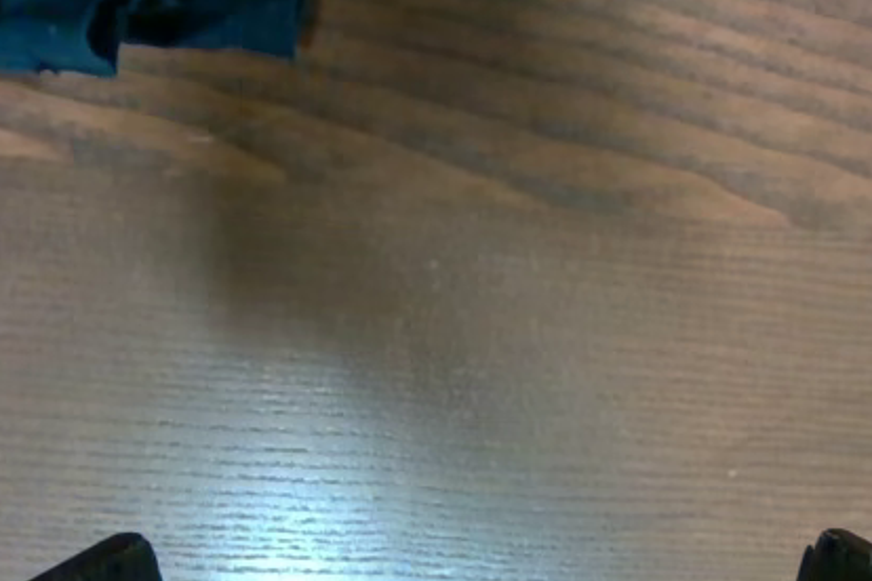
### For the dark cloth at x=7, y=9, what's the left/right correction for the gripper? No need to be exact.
0.09 metres to the left

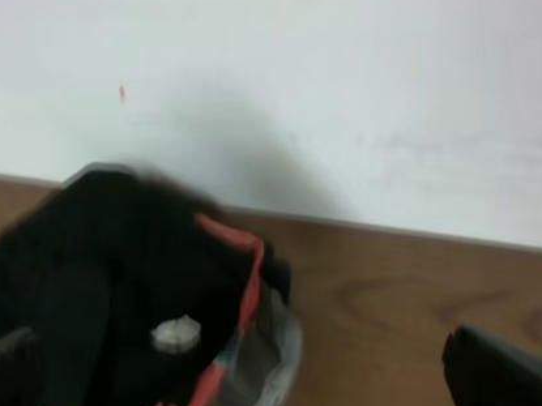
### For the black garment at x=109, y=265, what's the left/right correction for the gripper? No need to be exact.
0.11 metres to the left

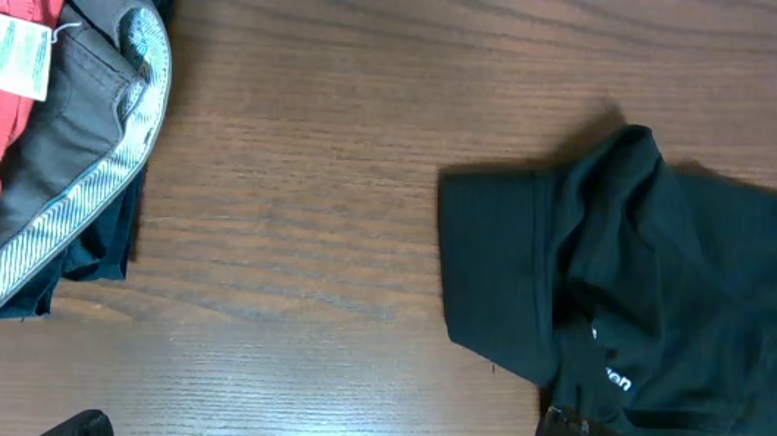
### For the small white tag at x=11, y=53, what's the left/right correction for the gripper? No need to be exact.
0.14 metres to the left

